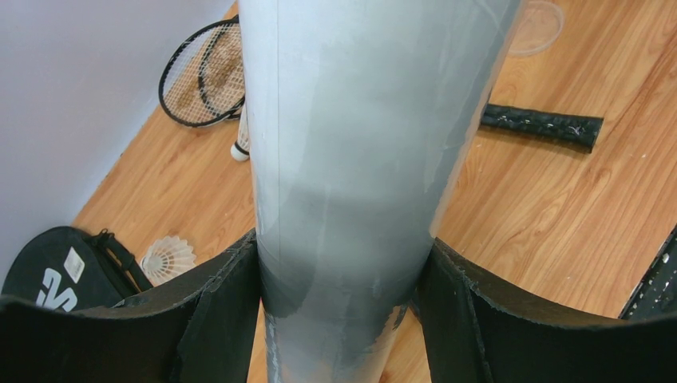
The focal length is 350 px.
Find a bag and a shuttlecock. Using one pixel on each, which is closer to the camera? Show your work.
Bag: pixel (76, 271), depth ≈ 54.3 cm
Shuttlecock: pixel (168, 259), depth ≈ 45.9 cm
Depths: 45.9 < 54.3
Closer: shuttlecock
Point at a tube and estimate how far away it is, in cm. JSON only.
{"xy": [370, 72], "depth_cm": 6.5}
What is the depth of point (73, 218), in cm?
62.1
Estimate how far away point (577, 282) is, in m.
0.268
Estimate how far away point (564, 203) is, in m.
0.291
